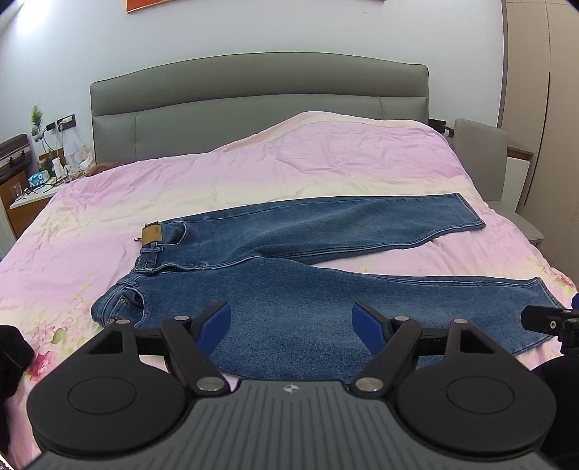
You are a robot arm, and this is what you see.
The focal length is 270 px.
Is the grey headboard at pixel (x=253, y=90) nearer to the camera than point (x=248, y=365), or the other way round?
point (x=248, y=365)
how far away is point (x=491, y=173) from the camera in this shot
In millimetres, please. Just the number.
1129
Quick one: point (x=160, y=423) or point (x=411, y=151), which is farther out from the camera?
point (x=411, y=151)
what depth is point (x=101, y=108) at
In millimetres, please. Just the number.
1095
